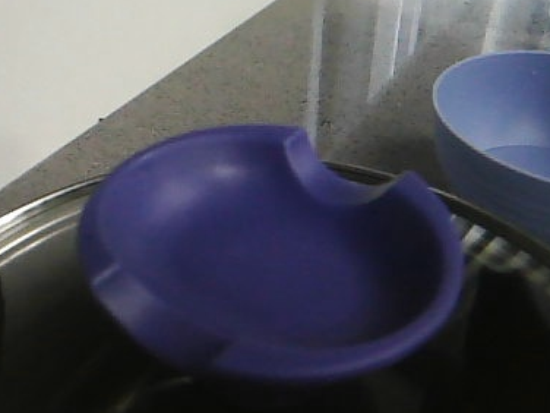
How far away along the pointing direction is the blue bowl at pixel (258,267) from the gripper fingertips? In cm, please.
1.2
